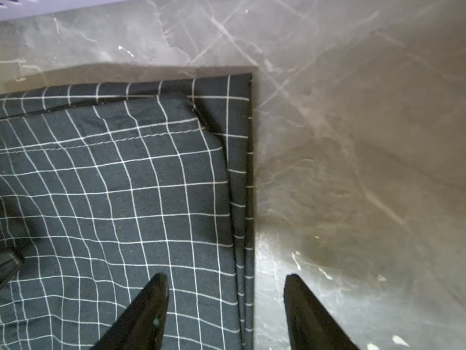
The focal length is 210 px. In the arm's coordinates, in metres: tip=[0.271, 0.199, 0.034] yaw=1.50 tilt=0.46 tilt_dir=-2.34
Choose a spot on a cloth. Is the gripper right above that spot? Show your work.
Cloth: pixel (113, 183)
Where the gripper would land: (238, 254)
Error right in the picture ≈ -0.079 m
Error up in the picture ≈ 0.035 m
Picture right, in the arm's axes = (cos(yaw), sin(yaw)) = (cos(1.50), sin(1.50)) = (0.071, 0.997)
Picture up, in the arm's axes = (-sin(yaw), cos(yaw)) = (-0.997, 0.071)
Move = error right · picture right + error up · picture up = -0.079 · (0.071, 0.997) + 0.035 · (-0.997, 0.071) = (-0.041, -0.076) m
Target = tip + move = (0.271, 0.199) + (-0.041, -0.076) = (0.230, 0.123) m
Length of the move = √((-0.041)² + (-0.076)²) = 0.086 m
Lined up (within 0.02 m)? 0.086 ≥ 0.02, so no
